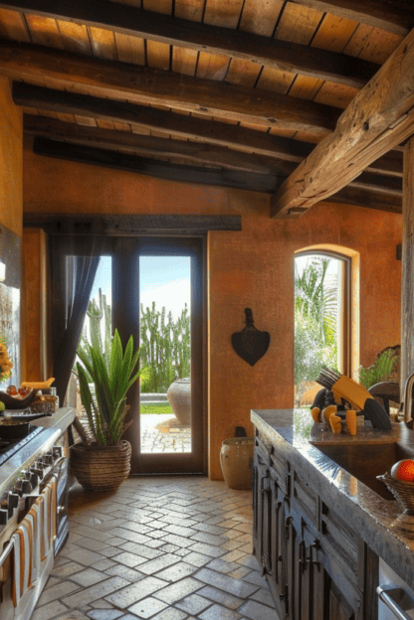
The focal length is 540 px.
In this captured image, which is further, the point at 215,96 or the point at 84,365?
the point at 84,365

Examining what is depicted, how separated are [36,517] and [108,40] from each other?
3.07 m

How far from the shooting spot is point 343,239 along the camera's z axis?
19.6 feet

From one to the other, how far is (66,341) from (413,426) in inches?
140

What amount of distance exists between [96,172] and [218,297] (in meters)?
1.81

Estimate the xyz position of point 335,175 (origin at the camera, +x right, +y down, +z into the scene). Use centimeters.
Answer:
(94, -96, 401)

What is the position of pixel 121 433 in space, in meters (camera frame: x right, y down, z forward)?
(-0.84, 1.24, 5.23)

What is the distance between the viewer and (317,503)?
1803 mm

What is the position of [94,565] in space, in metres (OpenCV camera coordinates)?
(-0.71, 1.62, 3.24)

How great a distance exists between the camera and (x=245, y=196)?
580 cm

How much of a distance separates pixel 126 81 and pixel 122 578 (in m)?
3.33

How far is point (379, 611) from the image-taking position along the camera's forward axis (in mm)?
1214

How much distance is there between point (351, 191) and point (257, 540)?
3948 mm

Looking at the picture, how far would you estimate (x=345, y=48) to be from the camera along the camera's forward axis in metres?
3.20

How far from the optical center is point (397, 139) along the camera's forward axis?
3.24 metres

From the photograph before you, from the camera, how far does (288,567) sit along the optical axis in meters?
2.27

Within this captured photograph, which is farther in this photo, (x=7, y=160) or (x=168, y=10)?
(x=7, y=160)

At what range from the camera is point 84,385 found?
5043mm

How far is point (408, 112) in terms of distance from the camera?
2.84 m

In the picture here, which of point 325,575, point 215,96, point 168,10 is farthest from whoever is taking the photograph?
point 215,96

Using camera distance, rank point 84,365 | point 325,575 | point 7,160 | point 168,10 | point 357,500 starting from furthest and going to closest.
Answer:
point 84,365 → point 7,160 → point 168,10 → point 325,575 → point 357,500

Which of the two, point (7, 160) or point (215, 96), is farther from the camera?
point (7, 160)

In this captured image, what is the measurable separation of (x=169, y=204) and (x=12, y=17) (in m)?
2.26
